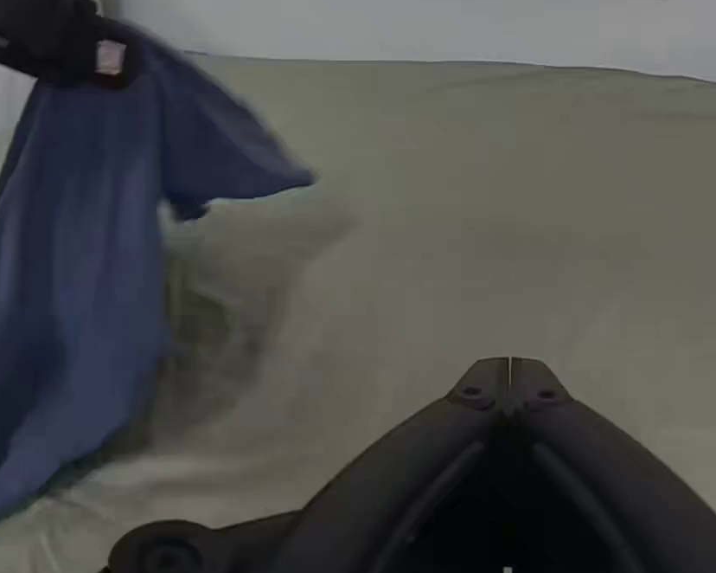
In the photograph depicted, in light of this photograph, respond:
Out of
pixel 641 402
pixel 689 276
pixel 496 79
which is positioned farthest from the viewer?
pixel 496 79

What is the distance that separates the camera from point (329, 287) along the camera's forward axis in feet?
1.508

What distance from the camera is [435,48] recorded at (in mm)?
1050

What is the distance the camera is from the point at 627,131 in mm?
609

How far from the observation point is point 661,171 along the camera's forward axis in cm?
51.5

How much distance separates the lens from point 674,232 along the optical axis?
1.404 feet

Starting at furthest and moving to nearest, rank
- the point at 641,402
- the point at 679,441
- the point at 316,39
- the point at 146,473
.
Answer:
the point at 316,39 > the point at 146,473 > the point at 641,402 > the point at 679,441

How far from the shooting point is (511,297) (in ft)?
1.351

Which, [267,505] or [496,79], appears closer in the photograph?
[267,505]

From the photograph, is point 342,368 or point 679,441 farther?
point 342,368

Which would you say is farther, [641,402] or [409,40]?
[409,40]

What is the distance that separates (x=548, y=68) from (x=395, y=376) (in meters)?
0.813

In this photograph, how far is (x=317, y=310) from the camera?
43.9 cm

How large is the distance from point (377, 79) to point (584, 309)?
0.726 m

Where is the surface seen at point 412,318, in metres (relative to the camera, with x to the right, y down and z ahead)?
(0.045, 0.027, 0.416)

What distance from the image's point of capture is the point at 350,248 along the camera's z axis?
0.499 meters

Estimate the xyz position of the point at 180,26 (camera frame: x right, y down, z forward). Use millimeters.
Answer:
(-589, -724, 1321)

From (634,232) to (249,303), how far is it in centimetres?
38.2

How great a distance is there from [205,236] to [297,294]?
0.159 m

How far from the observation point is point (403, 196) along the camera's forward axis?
561 mm

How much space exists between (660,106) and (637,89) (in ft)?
0.309

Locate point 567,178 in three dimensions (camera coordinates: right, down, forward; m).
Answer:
(0.249, -0.125, 0.539)

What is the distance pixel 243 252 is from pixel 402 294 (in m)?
0.183
